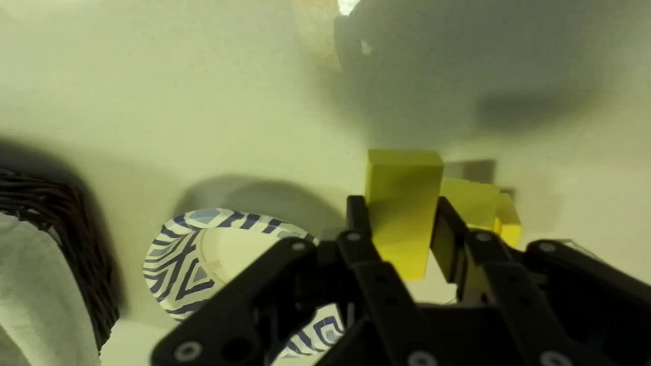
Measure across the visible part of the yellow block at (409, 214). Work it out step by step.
Physical span ≈ 2.8 cm
Edge pixels: (368, 211), (434, 217)
Apparent span = √((434 − 368)² + (217 − 211)²) = 66 px
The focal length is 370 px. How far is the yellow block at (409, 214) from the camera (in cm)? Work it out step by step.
Distance = focal length × physical span / apparent span = 370 × 2.8 / 66 = 15.7 cm
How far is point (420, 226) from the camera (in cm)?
16.0
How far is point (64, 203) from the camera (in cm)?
25.0
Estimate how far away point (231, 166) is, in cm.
23.9
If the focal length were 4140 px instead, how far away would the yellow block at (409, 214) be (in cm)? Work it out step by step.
Distance = focal length × physical span / apparent span = 4140 × 2.8 / 66 = 175.6 cm
